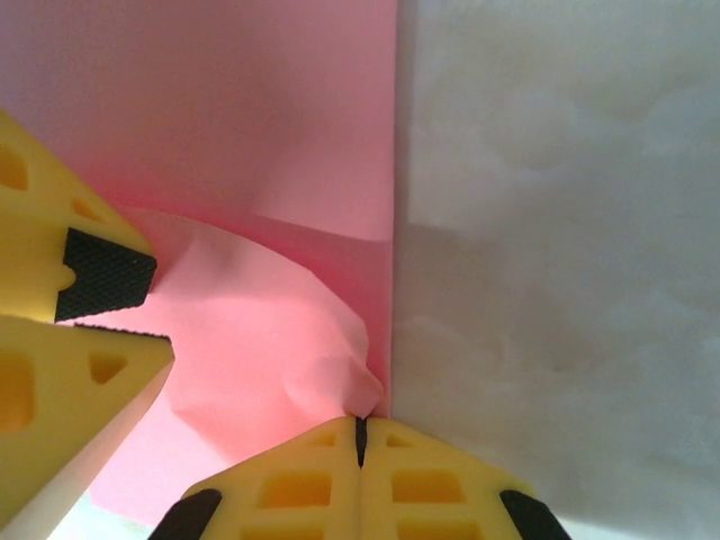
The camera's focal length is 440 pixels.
Pixel [600, 269] appears at a camera distance of 6.7 centimetres.
The camera depth at pixel [399, 448] is 7.7 centimetres.
Checking pixel [263, 95] against pixel [261, 440], the one with less depth is pixel [263, 95].
From where the picture was taken, pixel [620, 437] is about 7.6 centimetres away.
From the lens, pixel [575, 255] is about 6.8 centimetres away.
Taking depth into account, pixel [399, 448] and pixel [600, 269] are 4.4 centimetres apart.
The distance from the camera to pixel [227, 335] is 9.6 centimetres.
